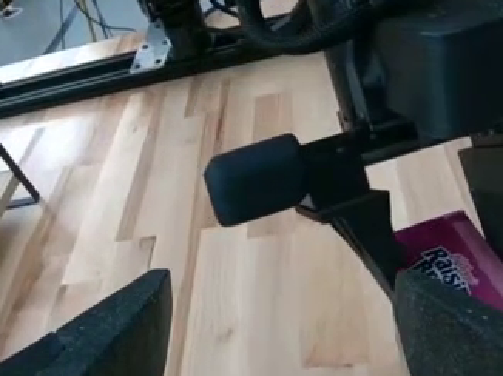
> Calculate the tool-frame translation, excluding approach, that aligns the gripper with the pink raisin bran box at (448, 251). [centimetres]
right 8.1 centimetres and down 3.9 centimetres
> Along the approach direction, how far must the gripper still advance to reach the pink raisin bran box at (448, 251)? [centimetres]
roughly 10.3 centimetres
